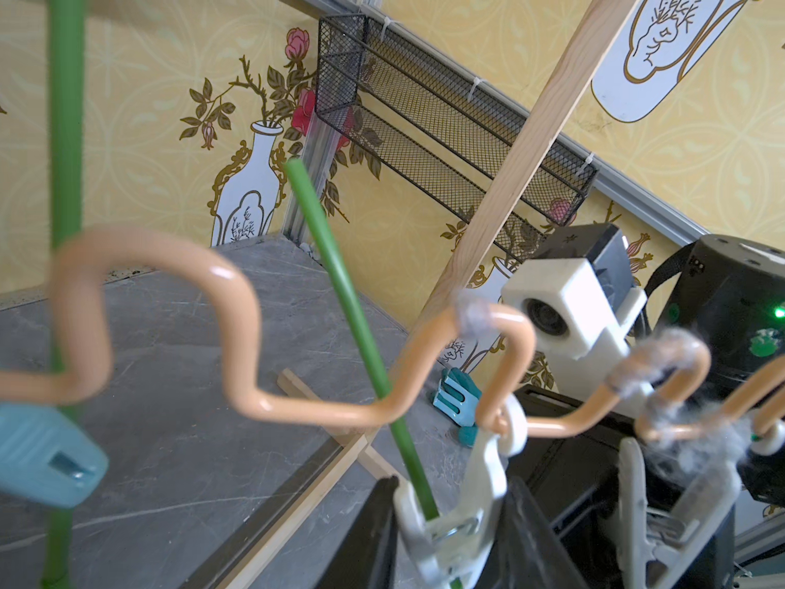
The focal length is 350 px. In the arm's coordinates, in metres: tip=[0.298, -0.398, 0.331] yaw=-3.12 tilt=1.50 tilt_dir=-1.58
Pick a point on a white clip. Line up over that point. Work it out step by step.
White clip: at (652, 535)
Where the gripper would land: (443, 496)
Gap right in the picture ≈ 0.080 m
Gap up in the picture ≈ 0.008 m (measured parallel to the ground, though from here the point appears below the landing spot)
Picture right, in the arm's axes = (cos(yaw), sin(yaw)) = (cos(-3.12), sin(-3.12)) = (-1.000, -0.022)
Picture up, in the arm's axes = (-sin(yaw), cos(yaw)) = (0.022, -1.000)
Move = gap right × picture right + gap up × picture up = 0.080 × (-1.000, -0.022) + 0.008 × (0.022, -1.000) = (-0.080, -0.010) m
Goal = tip + move = (0.298, -0.398) + (-0.080, -0.010) = (0.218, -0.408) m
Length of the move = √((-0.080)² + (-0.010)²) = 0.081 m
Lined up before the move (within 0.02 m)? 0.081 ≥ 0.02, so no
